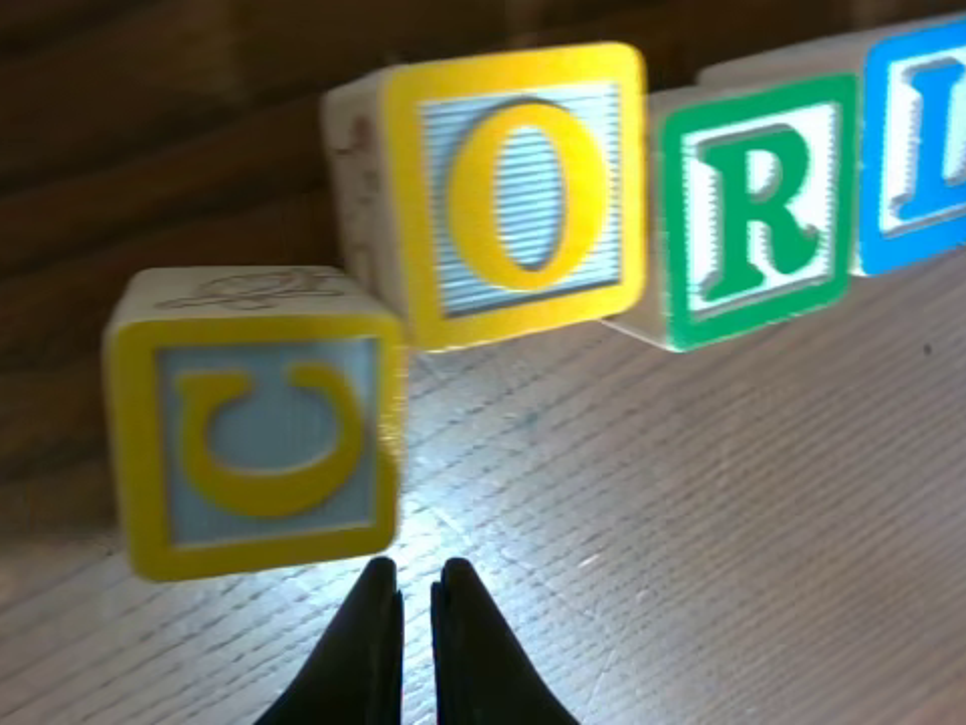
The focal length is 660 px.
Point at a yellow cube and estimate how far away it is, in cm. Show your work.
Pixel: (486, 162)
Endpoints: (478, 56), (513, 334)
Size in the image = sqrt((513 - 478)^2 + (334 - 56)^2) = 280 px
True size: about 2.9 cm
Depth = focal length * true size / size in the image = 660 * 2.9 / 280 = 6.8 cm
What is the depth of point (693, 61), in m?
0.10
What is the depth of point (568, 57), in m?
0.07
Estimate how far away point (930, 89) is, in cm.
8.4
